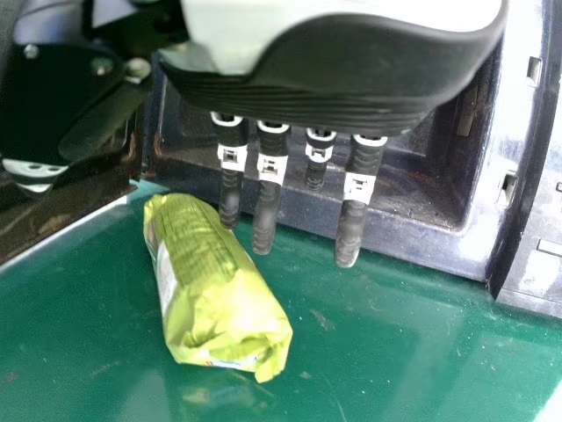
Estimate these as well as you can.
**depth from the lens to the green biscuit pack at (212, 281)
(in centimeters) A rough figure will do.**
The range from the camera to the green biscuit pack at (212, 281) is 12 centimeters.

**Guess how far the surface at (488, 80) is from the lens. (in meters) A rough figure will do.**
The surface at (488, 80) sits 0.23 meters from the camera.

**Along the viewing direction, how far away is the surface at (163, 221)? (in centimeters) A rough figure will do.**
In camera coordinates, the surface at (163, 221) has a depth of 17 centimeters.

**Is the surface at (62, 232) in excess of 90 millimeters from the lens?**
yes

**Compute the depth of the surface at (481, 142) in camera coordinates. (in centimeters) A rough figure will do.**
The surface at (481, 142) sits 22 centimeters from the camera.

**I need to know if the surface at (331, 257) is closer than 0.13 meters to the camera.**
no

